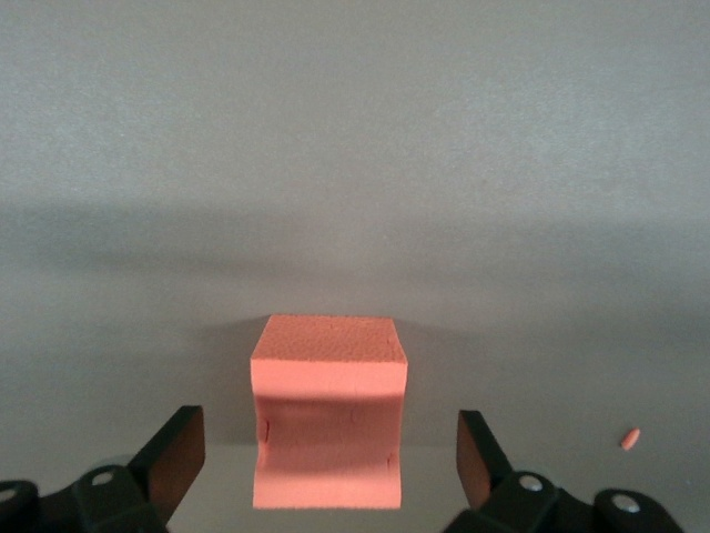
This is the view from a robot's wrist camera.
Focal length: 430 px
Input: Between pixel (x=305, y=24) and pixel (x=663, y=485), which is at greater depth?
A. pixel (x=305, y=24)
B. pixel (x=663, y=485)
Output: B
Input: Depth order question: does pixel (x=386, y=152) come after the orange block @ (x=327, y=379) going away from the camera?
A. No
B. Yes
Output: B
Input: Checking: how far is pixel (x=108, y=499) from my camera right now?
A. 9.6 centimeters
B. 15.4 centimeters
C. 6.0 centimeters
Output: A
Input: Compute the norm of the vector from pixel (x=388, y=366) to pixel (x=663, y=485).
A. 88.6 centimeters
B. 32.9 centimeters
C. 20.0 centimeters
D. 54.0 centimeters
Output: C
